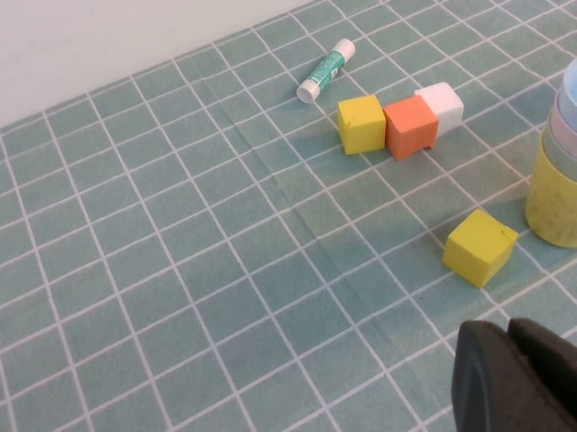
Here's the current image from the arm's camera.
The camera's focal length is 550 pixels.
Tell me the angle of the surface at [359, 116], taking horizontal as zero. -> about 1 deg
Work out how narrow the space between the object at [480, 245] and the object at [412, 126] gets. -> about 3.6 inches
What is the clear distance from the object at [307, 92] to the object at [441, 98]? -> about 3.4 inches
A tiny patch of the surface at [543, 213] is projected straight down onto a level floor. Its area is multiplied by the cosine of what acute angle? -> about 84 deg
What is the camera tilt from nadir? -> about 36 deg
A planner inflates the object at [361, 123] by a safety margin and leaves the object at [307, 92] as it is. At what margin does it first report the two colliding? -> about 1.8 inches
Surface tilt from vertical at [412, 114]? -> about 89 deg
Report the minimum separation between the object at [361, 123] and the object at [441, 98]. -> about 1.4 inches
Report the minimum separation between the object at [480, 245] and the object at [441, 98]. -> about 4.2 inches
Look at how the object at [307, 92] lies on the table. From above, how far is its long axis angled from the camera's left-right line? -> about 56 deg
